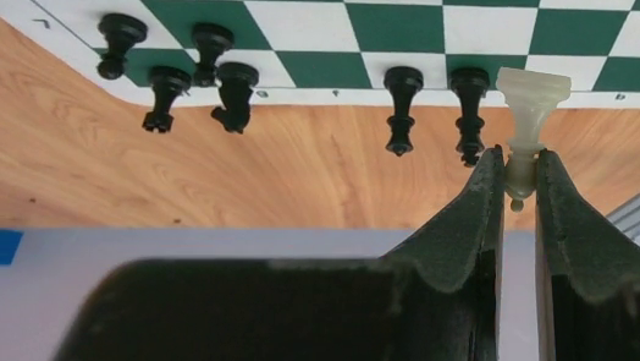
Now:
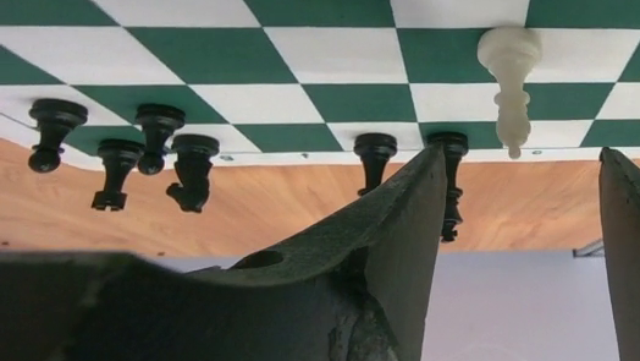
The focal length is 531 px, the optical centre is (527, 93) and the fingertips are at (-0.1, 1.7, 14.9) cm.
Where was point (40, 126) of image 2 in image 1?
[108, 38]
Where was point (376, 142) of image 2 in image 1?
[405, 74]
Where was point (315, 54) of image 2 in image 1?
out of view
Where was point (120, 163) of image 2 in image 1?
[168, 88]
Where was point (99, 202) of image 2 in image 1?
[150, 122]
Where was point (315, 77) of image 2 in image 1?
out of view
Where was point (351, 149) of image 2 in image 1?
[379, 86]
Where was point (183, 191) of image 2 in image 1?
[227, 113]
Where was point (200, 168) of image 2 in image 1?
[242, 93]
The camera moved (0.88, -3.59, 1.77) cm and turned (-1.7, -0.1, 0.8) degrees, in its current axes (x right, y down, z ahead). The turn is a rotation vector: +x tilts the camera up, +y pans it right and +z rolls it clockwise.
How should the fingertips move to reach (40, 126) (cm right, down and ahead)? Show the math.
Match in image 1: (108, 38)
Lens distortion: small
Corrected for the turn = (108, 38) rotated by (1.7, 0.1, -0.8) degrees = (107, 28)
Parallax in y = 28 - 126 = -98 px
Pixels from centre = 28 - 93 = -65 px
Depth = (focal length * move down - pixels from centre * move ahead) / parallax = (531 * (-3.59) - (-65) * 1.77) / (-98) = (-1906.29 - (-115.05)) / (-98) = -1791.24 / (-98) = 18.3 cm
Right of the camera: about -17.0 cm
Down from the camera: about 1.2 cm
Offset = (right, down, depth) - fingertips = (-17.0, 1.2, 18.3) - (-0.1, 1.7, 14.9) = (-16.9, -0.5, 3.4) cm
Between the fingers? no
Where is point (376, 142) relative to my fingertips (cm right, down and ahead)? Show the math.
Match in image 1: (405, 74)
Lens distortion: small
Corrected for the turn = (405, 74) rotated by (1.7, 0.1, -0.8) degrees = (405, 60)
Parallax in y = 60 - 142 = -82 px
Pixels from centre = 60 - 93 = -33 px
Depth = (focal length * move down - pixels from centre * move ahead) / parallax = (531 * (-3.59) - (-33) * 1.77) / (-82) = (-1906.29 - (-58.41)) / (-82) = -1847.88 / (-82) = 22.5 cm
Right of the camera = (x - centre x) * depth / focal length = (376 - 527) * 22.5 / 531 = -6.4 cm
Down from the camera = (y - centre y) * depth / focal length = (142 - 93) * 22.5 / 531 = 2.1 cm
Offset = (right, down, depth) - fingertips = (-6.4, 2.1, 22.5) - (-0.1, 1.7, 14.9) = (-6.3, 0.4, 7.6) cm
Between the fingers? no
